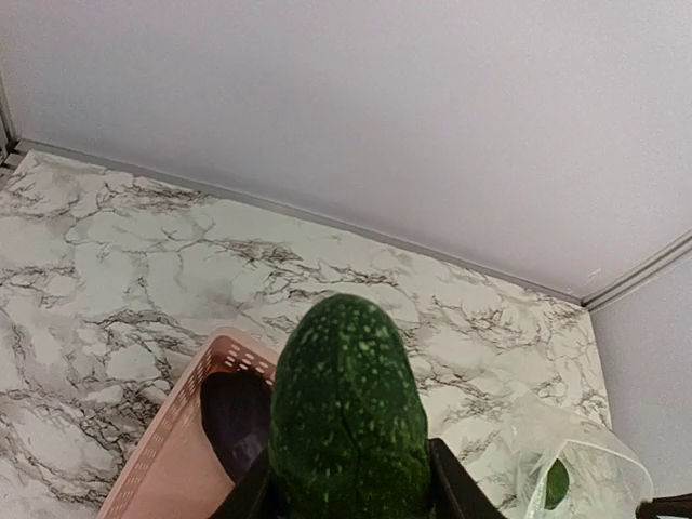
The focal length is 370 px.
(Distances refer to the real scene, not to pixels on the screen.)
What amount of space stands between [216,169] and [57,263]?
243mm

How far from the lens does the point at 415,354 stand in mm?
472

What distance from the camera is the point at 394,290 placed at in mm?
510

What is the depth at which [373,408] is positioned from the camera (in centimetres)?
6.9

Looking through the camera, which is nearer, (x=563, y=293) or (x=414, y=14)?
(x=414, y=14)

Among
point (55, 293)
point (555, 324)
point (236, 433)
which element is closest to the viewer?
point (236, 433)

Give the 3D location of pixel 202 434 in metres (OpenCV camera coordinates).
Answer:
(-0.149, 0.166, 0.316)

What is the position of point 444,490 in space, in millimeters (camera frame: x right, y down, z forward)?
(19, 46, 64)

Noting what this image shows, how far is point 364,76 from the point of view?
1.165 feet

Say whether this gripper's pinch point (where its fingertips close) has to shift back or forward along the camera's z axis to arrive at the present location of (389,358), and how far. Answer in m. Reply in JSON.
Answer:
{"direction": "back", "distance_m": 0.017}

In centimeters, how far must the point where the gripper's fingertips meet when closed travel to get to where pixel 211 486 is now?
29.1

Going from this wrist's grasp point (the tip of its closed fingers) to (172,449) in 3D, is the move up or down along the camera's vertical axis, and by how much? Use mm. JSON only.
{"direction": "down", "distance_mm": 124}

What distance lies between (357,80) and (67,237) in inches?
15.13

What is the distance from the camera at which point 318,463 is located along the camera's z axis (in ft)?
0.21

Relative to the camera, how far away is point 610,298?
699mm

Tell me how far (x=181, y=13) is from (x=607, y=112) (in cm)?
50.7

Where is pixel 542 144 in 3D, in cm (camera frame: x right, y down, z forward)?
(24.6, -15.8, 41.2)

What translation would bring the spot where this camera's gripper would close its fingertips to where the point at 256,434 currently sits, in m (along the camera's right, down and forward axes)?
(-0.083, 0.090, 0.190)

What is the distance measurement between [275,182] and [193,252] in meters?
0.15

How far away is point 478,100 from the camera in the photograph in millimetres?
370

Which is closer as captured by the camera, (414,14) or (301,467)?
(301,467)

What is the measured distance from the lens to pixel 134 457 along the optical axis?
217 millimetres

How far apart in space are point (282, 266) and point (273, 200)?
11.0cm

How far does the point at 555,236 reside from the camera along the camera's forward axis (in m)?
0.57

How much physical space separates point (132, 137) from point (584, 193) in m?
0.66

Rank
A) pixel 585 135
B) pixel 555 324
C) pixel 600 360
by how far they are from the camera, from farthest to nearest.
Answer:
pixel 600 360, pixel 555 324, pixel 585 135
